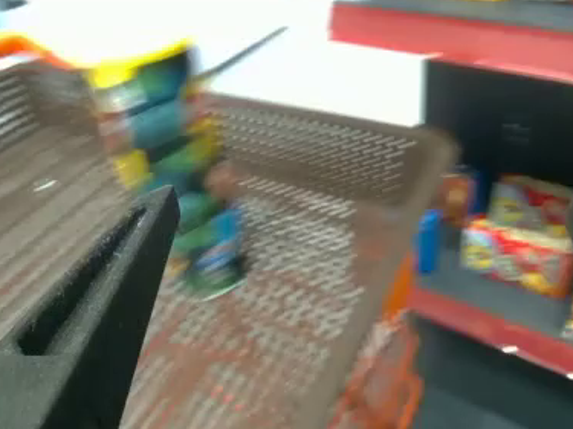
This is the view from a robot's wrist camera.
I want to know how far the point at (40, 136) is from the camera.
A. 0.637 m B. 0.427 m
A.
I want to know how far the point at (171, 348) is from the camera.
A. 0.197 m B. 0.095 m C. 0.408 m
C.
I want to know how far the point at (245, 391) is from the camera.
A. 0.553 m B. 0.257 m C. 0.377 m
C.
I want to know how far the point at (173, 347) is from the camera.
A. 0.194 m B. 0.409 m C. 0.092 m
B.
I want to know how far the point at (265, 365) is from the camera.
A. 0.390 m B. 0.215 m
A.
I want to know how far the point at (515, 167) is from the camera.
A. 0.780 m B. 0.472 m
A.
